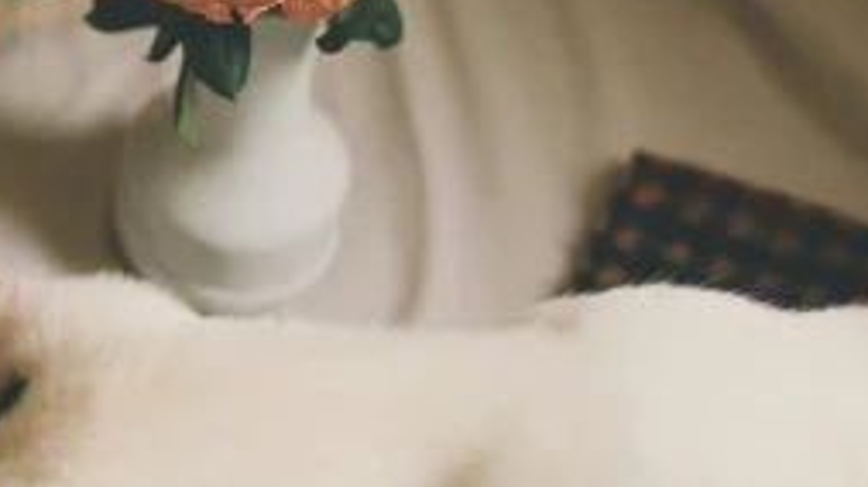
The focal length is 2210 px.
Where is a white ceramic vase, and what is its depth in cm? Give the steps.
Position in the image: (238, 183)
Edge pixels: (186, 300), (310, 29)
Span in pixels = √((310 − 186)² + (300 − 29)²) = 298 px
Actual span ≈ 9.8 cm
Distance from the camera = focal length × actual span ÷ span in pixels = 2210 × 9.8 ÷ 298 = 72.7 cm
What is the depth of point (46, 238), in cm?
77.1
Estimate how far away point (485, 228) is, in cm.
78.5
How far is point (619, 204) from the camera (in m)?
0.79
